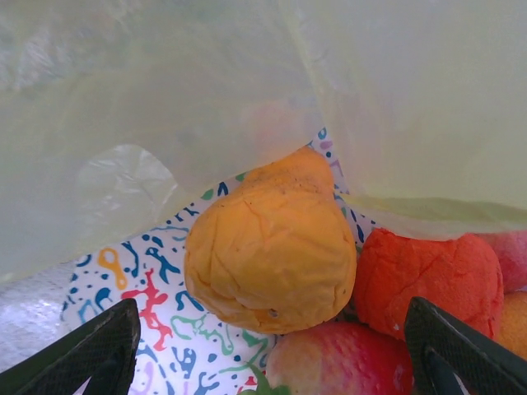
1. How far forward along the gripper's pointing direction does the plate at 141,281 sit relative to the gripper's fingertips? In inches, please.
~1.9 in.
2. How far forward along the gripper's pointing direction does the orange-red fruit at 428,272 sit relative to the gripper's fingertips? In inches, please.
~1.0 in.
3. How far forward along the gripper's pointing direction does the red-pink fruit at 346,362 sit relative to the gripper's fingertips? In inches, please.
~0.5 in.
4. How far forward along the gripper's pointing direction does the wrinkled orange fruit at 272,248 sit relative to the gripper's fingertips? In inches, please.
~0.4 in.
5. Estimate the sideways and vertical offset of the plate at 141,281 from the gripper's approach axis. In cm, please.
6.2 cm left, then 2.8 cm down.
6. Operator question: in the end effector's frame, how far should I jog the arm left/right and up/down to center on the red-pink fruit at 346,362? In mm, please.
28 mm right, then 37 mm down.
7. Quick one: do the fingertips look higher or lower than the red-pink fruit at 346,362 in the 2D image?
Higher.
